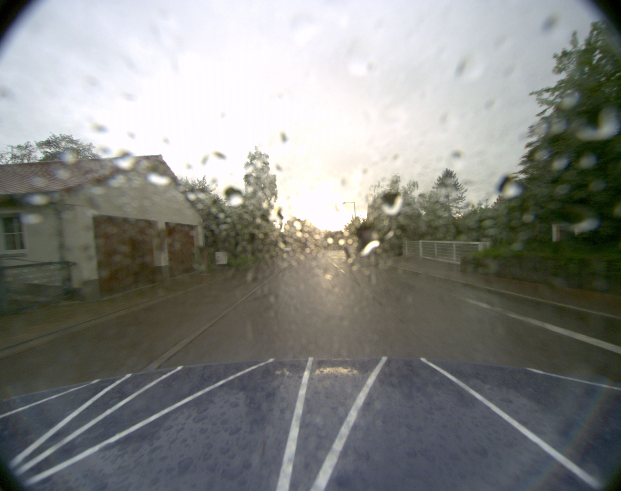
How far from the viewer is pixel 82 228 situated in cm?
625

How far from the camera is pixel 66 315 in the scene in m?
5.50

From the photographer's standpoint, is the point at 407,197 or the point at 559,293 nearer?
the point at 559,293

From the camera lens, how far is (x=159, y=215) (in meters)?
9.84

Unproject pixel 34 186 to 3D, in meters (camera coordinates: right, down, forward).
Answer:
(-8.45, -1.88, 6.65)

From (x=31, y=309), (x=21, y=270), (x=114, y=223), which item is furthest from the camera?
(x=114, y=223)

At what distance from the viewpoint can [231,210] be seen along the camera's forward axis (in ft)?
61.7

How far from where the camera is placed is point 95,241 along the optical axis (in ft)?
23.6

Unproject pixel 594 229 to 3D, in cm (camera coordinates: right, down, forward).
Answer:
(854, -56, 658)

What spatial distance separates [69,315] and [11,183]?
5728 mm

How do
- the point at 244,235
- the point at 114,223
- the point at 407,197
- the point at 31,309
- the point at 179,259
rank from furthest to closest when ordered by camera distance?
the point at 407,197
the point at 244,235
the point at 179,259
the point at 114,223
the point at 31,309

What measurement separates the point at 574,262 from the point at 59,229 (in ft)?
46.3

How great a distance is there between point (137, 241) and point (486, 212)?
34554mm

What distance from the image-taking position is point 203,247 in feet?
44.5

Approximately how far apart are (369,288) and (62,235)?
31.7ft

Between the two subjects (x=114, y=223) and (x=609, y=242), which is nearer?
(x=609, y=242)

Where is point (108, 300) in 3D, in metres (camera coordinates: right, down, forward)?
(-7.06, 1.82, 7.59)

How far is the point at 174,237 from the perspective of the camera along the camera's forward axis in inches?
448

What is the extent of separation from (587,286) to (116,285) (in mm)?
14316

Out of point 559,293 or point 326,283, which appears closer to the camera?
point 559,293

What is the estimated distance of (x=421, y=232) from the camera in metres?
21.7

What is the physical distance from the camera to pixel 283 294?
301 inches

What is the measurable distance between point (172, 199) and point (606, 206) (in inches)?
589
